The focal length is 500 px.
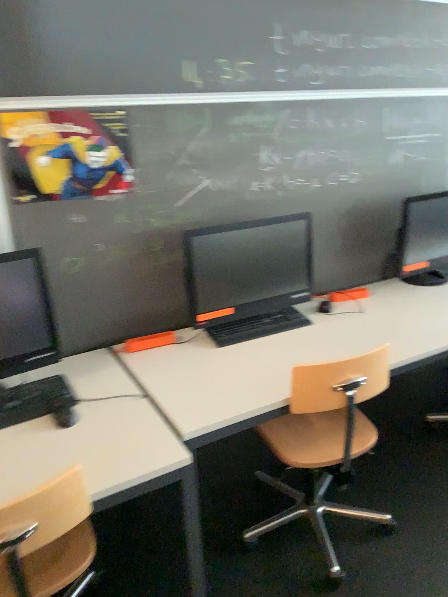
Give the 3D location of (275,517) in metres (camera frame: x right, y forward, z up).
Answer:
(0.21, 1.99, -0.91)

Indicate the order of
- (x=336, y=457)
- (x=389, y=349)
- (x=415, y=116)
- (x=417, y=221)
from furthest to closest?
(x=415, y=116), (x=417, y=221), (x=389, y=349), (x=336, y=457)

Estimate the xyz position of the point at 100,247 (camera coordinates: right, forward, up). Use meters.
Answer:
(-0.47, 1.89, 0.17)

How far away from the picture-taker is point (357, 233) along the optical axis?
2.50 m

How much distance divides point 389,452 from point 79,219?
180 centimetres

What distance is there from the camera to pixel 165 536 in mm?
1982

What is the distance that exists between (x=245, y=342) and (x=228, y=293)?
20 cm

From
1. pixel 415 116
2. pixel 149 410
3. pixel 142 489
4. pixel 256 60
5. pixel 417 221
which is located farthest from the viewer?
pixel 415 116

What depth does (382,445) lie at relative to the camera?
247cm

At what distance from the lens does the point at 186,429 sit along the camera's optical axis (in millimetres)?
1430

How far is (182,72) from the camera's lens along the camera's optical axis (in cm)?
197

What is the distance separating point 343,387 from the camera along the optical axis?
1562 mm

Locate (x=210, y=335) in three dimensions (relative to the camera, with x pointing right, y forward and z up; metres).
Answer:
(-0.05, 2.01, -0.18)

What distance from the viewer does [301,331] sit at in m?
2.04

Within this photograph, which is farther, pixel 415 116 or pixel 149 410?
pixel 415 116

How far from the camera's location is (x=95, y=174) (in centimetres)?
180

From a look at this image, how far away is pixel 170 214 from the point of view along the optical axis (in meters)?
1.99

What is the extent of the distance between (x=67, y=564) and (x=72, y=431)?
0.35m

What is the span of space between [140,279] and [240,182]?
59 cm

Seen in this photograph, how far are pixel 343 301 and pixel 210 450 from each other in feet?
3.22

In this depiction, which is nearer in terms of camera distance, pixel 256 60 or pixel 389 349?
pixel 389 349

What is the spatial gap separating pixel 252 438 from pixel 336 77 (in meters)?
1.80

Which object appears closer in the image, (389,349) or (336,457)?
(336,457)
